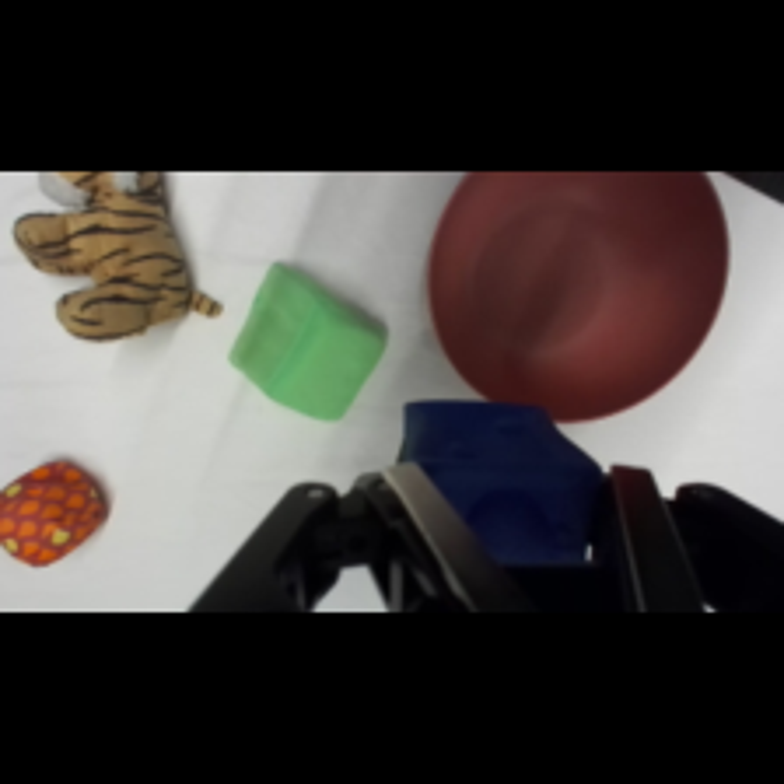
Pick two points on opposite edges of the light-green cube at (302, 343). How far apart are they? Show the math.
True size: about 9.2 cm
Edges: (251, 311), (363, 383)
Apparent size = sqrt((363 - 251)^2 + (383 - 311)^2) = 133 px
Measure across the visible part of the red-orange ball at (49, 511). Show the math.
True size: about 6.1 cm
Edges: (32, 475), (69, 550)
Apparent size = sqrt((69 - 32)^2 + (550 - 475)^2) = 84 px
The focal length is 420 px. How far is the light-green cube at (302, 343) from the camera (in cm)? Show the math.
Depth = focal length * true size / apparent size = 420 * 9.2 / 133 = 29.1 cm
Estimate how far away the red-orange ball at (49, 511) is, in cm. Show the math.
Depth = focal length * true size / apparent size = 420 * 6.1 / 84 = 30.5 cm
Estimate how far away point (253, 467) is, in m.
0.336
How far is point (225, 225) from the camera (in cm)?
29.7
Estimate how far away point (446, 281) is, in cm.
27.5
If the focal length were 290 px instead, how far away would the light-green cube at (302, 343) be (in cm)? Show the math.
Depth = focal length * true size / apparent size = 290 * 9.2 / 133 = 20.1 cm
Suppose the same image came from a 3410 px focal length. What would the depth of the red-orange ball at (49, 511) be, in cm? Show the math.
Depth = focal length * true size / apparent size = 3410 * 6.1 / 84 = 247.6 cm
